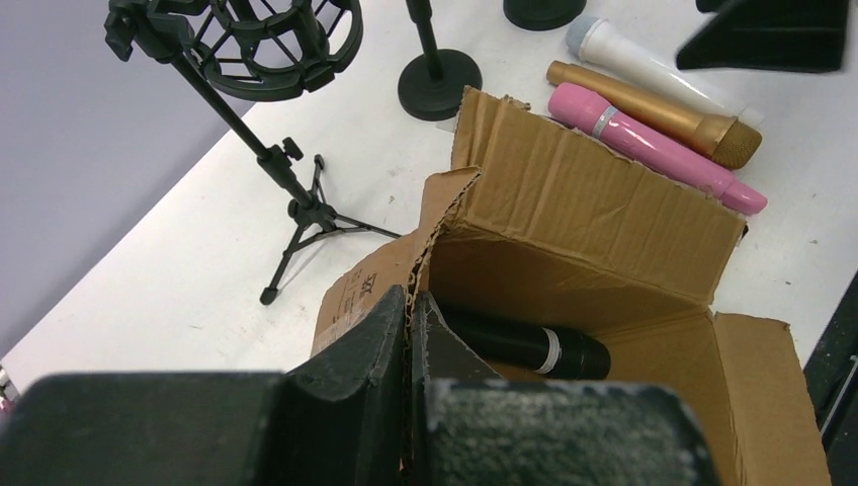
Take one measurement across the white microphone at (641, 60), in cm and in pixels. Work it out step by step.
Real size ~ 22.7 cm
Opposite edges: (568, 28), (759, 112)
Size in the image = sqrt((759 - 568)**2 + (112 - 28)**2) = 209 px
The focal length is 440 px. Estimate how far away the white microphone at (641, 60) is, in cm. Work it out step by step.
Depth = focal length * real size / size in the image = 440 * 22.7 / 209 = 47.8 cm
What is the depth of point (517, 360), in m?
0.336
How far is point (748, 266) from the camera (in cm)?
40.9
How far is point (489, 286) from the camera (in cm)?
28.5
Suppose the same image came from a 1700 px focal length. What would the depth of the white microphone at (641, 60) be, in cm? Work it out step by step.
Depth = focal length * real size / size in the image = 1700 * 22.7 / 209 = 184.6 cm
